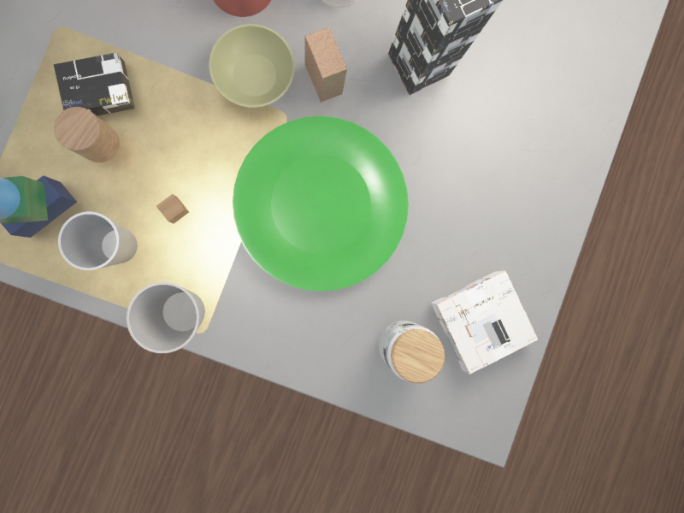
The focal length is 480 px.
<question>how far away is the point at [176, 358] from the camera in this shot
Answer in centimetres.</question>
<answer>129.6 cm</answer>
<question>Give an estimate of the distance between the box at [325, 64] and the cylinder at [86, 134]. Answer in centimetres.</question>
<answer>32.7 cm</answer>
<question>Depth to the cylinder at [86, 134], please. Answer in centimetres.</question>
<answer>63.5 cm</answer>
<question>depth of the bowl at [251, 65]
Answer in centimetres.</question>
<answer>72.0 cm</answer>
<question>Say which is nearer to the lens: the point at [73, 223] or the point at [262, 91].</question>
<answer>the point at [73, 223]</answer>
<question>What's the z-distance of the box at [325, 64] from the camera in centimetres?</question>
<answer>64.1 cm</answer>
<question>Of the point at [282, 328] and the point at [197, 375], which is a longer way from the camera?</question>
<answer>the point at [197, 375]</answer>
